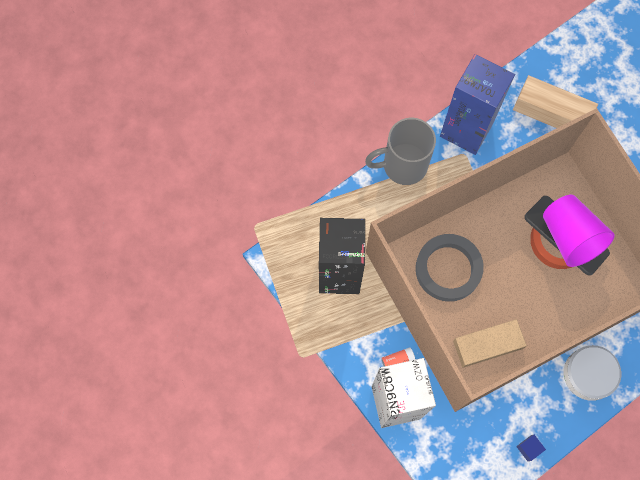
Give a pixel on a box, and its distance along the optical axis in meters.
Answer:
[476,103], 1.448 meters

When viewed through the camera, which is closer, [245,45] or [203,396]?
[203,396]

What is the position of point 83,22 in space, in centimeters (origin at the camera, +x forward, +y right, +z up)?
(260.3, -65.6, 60.4)

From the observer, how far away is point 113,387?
91.61 inches

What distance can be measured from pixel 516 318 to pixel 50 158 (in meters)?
1.453

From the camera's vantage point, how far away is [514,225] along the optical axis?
1.581 meters

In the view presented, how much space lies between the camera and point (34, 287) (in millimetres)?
2396

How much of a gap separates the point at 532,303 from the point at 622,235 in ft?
0.640

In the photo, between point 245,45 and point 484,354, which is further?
point 245,45

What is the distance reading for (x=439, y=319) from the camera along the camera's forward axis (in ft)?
5.043

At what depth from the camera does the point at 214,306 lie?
2.383m

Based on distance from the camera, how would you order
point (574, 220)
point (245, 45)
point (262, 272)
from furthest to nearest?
point (245, 45), point (262, 272), point (574, 220)

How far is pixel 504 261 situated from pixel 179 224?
110.9 cm

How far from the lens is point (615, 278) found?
1556mm

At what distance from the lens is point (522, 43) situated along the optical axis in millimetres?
2584

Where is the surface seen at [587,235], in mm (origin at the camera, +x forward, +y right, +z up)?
(1436, 410, 7)

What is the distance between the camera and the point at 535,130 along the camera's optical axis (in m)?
1.633

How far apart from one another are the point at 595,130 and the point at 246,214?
115.7cm
